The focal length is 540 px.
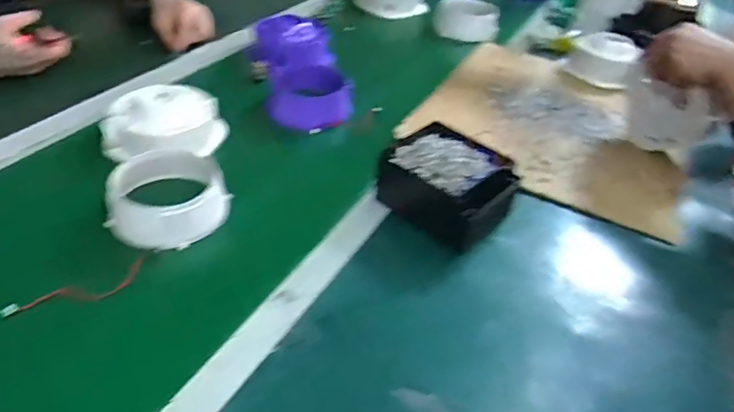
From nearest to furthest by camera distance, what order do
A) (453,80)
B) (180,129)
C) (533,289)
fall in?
(533,289) < (180,129) < (453,80)

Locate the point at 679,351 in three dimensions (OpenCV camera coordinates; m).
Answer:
(0.309, 0.144, 0.536)

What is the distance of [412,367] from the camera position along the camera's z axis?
50.4 cm

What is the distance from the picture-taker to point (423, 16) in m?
1.20

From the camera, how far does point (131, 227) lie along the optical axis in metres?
0.59

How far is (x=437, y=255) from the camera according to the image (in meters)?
0.60

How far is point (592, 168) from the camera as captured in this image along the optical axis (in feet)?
2.60

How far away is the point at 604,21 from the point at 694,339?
880 millimetres

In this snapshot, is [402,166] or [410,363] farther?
[402,166]

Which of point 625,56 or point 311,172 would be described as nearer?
point 311,172

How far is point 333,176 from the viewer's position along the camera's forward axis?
0.87 meters

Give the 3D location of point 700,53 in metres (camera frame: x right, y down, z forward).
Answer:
(0.465, -0.213, 0.755)

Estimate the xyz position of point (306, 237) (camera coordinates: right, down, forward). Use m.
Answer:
(-0.097, 0.051, 0.866)

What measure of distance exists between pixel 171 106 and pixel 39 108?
351 millimetres

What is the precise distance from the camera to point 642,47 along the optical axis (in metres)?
1.01

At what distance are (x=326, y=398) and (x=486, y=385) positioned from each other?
0.481 feet

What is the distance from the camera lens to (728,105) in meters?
0.72

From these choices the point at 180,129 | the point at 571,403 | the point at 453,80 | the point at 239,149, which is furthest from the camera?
the point at 453,80

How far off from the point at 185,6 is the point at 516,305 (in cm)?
75.6

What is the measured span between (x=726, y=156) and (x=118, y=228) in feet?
2.54

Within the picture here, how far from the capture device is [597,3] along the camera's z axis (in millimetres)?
1237

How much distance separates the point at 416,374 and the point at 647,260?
0.32m

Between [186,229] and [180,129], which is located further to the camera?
[180,129]
